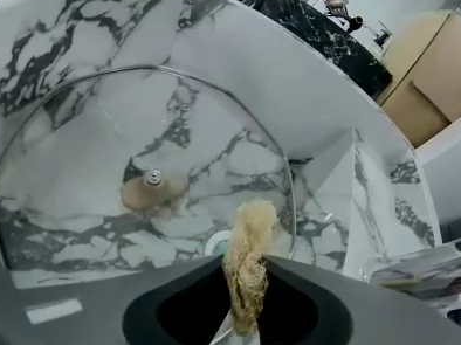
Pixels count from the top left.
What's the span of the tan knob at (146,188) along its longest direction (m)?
0.081 metres
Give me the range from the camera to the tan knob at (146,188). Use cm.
16.9 centimetres
